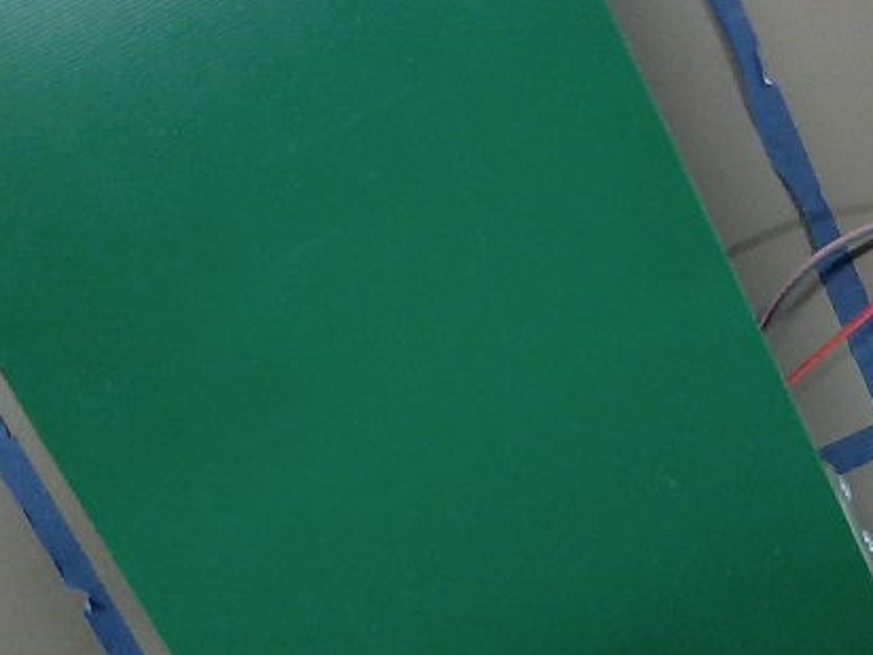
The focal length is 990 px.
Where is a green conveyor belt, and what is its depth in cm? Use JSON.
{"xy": [287, 166], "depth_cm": 20.4}
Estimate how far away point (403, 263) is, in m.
0.21
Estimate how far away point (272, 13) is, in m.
0.20
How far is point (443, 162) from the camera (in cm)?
20.4
